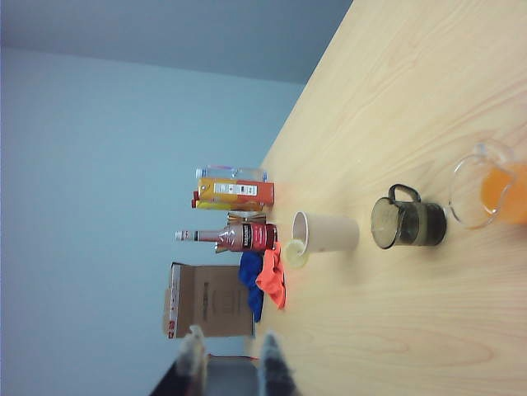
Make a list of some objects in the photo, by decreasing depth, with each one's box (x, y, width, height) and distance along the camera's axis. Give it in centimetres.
- cardboard box: [164, 262, 90, 76]; 132.5 cm
- blue cloth: [238, 252, 26, 71]; 120.4 cm
- yellow bottle: [192, 200, 71, 12]; 114.0 cm
- clear plastic bottle: [196, 165, 72, 17]; 113.6 cm
- clear plastic bottle: [175, 223, 102, 29]; 106.5 cm
- orange cloth: [255, 242, 31, 67]; 99.4 cm
- pale yellow lid: [282, 239, 27, 29]; 60.8 cm
- white paper cup: [292, 211, 67, 44]; 57.1 cm
- glass mug: [371, 184, 75, 65]; 40.0 cm
- glass mug: [449, 139, 78, 90]; 31.3 cm

